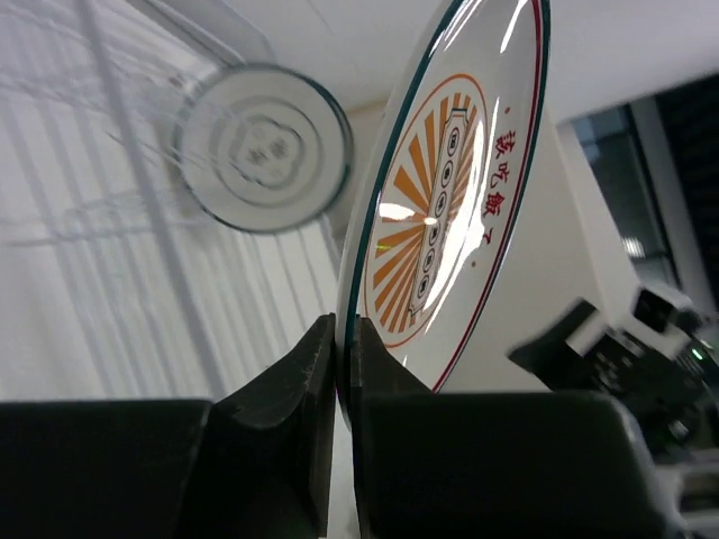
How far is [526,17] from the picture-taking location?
15.0 cm

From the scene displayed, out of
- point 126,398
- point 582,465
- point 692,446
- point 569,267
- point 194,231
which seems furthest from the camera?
point 569,267

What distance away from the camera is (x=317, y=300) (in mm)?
787

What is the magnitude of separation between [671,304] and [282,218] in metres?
0.40

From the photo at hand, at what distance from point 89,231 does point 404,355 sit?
0.27 meters

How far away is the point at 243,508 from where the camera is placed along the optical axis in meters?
0.05

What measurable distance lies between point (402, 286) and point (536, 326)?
808 millimetres

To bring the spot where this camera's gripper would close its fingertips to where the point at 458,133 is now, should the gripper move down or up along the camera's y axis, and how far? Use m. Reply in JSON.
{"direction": "up", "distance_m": 0.069}

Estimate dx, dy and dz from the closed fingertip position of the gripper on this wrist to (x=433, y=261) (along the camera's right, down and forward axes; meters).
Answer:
(0.038, -0.022, 0.049)

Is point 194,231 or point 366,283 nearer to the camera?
point 366,283

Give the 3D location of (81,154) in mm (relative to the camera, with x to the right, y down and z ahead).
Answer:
(-229, -94, 354)

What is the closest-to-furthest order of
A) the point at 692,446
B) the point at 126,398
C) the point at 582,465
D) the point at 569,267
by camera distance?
the point at 582,465 → the point at 126,398 → the point at 692,446 → the point at 569,267

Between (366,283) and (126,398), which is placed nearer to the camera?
(366,283)

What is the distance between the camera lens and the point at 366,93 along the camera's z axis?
1048mm

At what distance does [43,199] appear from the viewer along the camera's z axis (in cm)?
30.8

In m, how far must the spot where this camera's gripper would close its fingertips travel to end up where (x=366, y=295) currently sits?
0.02

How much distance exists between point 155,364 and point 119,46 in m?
0.32

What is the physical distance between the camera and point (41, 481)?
30mm

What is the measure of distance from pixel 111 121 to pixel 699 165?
3.88 metres

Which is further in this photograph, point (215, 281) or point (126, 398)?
point (215, 281)

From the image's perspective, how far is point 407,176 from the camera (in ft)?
0.50

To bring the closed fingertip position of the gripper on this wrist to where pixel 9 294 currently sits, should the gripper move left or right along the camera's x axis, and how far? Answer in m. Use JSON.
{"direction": "left", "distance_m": 0.211}

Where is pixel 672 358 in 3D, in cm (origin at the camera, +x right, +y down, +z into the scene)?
(28.8, 8.3, 40.7)

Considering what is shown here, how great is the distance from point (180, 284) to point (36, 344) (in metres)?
0.16

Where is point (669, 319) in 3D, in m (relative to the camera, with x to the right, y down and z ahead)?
(0.294, 0.048, 0.419)

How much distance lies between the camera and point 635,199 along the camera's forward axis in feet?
11.28

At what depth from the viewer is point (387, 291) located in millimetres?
177
